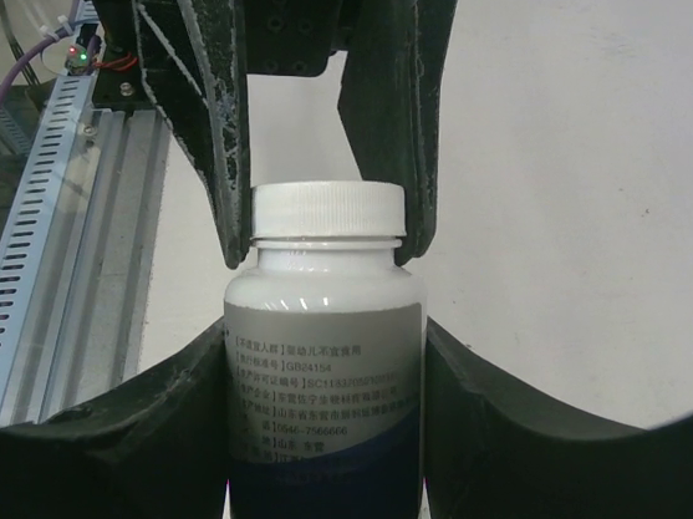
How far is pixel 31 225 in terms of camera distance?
39.2 cm

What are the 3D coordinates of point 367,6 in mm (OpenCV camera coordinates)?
(6, -68, 132)

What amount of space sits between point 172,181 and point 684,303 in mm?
420

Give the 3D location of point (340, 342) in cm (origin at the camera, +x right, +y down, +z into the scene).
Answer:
(-0.1, 1.7, 9.9)

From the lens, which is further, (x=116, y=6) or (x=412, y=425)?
(x=116, y=6)

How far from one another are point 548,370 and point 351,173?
0.221 metres

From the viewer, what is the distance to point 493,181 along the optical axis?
0.426 meters

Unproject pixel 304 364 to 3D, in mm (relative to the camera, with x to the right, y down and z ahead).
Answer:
(-9, 21, 99)

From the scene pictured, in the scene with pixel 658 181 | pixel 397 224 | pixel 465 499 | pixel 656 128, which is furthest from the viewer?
pixel 656 128

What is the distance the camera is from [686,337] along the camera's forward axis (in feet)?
1.158

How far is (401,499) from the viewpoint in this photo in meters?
0.108

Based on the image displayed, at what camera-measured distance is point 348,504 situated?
10.1 centimetres

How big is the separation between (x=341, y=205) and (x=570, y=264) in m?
0.331

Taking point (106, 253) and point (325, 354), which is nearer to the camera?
point (325, 354)

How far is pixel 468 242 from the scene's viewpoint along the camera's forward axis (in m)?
0.392

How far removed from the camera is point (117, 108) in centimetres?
46.3

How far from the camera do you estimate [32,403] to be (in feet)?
1.030

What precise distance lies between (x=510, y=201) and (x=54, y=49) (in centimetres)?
50.0

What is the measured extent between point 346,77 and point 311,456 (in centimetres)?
11.2

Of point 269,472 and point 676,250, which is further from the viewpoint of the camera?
point 676,250

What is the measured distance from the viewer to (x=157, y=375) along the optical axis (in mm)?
95

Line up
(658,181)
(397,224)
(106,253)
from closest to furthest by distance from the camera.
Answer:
1. (397,224)
2. (106,253)
3. (658,181)

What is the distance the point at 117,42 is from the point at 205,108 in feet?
1.431
